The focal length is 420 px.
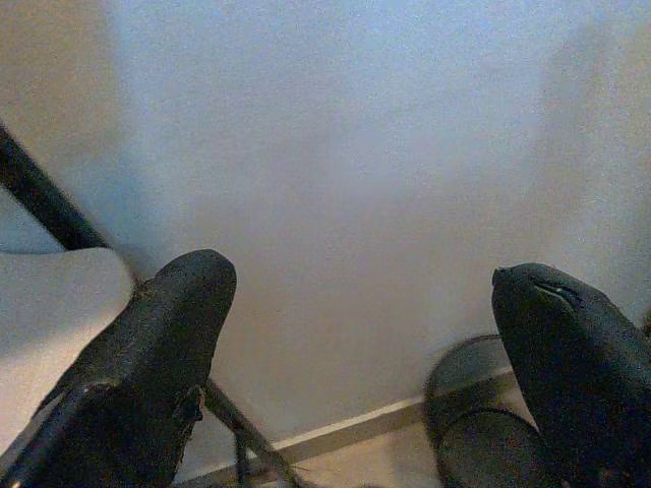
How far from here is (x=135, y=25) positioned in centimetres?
27.5

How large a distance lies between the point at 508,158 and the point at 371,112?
0.582 feet

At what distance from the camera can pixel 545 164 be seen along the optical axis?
1.533ft

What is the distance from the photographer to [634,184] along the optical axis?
0.527m

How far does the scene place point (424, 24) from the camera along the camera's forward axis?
327 millimetres

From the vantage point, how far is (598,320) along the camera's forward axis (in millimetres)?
67

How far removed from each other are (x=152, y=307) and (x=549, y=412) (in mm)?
75

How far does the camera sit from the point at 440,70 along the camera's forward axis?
1.175 ft

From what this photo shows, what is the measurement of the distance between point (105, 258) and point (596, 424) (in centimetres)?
30.9

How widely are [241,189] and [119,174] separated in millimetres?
102

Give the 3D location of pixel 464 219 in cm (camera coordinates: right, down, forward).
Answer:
(16.1, -2.9, 49.6)

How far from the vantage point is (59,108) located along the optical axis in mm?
294

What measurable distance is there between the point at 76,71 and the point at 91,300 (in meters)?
0.157

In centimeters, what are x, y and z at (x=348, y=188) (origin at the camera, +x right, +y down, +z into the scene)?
(1.9, -5.5, 41.9)

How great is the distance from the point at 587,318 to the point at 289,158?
329mm

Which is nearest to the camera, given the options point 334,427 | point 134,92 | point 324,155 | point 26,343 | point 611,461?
point 611,461

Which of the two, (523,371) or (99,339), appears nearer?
(99,339)

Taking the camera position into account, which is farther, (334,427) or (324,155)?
(334,427)

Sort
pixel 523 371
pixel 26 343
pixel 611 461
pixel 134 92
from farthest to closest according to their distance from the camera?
pixel 134 92 → pixel 26 343 → pixel 523 371 → pixel 611 461

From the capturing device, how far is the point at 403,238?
1.615 feet

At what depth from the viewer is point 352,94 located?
350 mm

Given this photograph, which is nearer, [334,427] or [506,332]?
[506,332]

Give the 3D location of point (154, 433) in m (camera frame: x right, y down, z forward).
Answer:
(-0.027, 0.030, 0.064)
